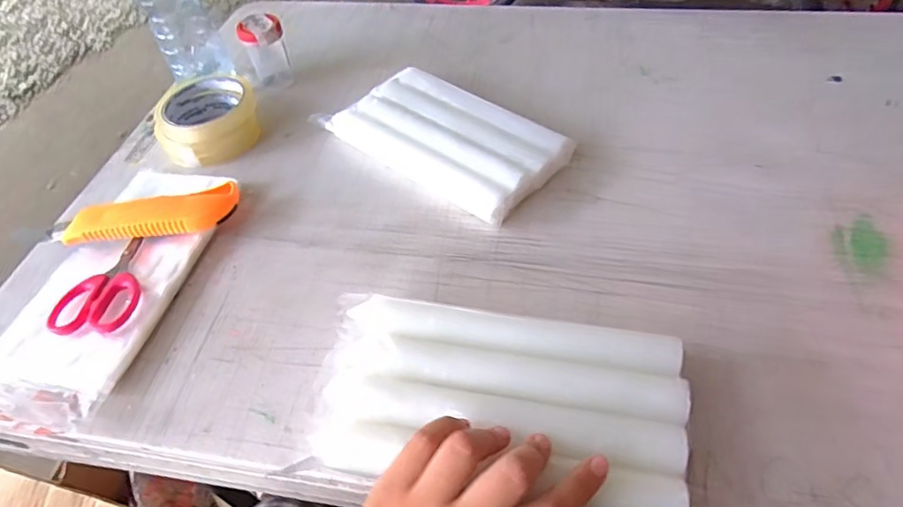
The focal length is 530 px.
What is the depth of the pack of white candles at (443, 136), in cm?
49.4
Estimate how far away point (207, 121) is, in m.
0.504
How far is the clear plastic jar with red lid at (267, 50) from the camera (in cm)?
55.8
